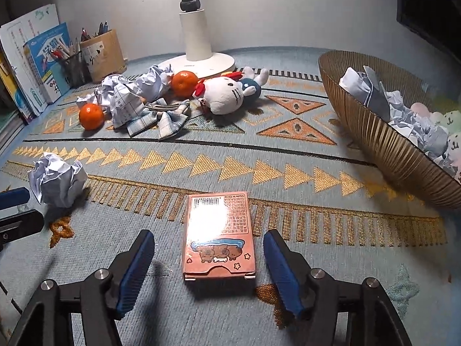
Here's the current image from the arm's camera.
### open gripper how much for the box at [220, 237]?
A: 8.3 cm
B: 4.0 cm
B

